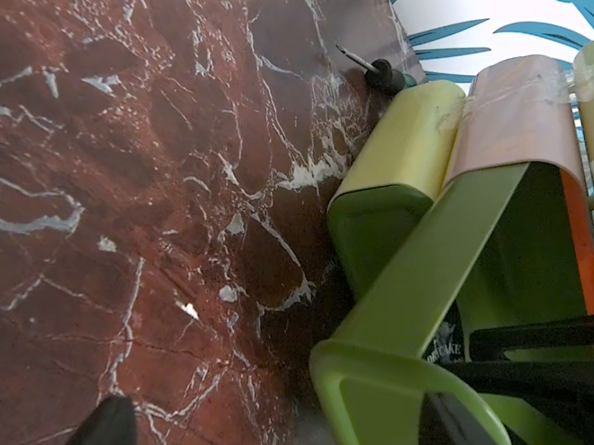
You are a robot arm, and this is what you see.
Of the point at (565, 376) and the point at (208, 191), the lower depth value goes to the point at (565, 376).
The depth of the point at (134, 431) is 10.3 cm.
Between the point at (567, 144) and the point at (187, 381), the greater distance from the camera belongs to the point at (567, 144).
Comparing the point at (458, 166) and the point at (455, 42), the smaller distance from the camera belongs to the point at (458, 166).
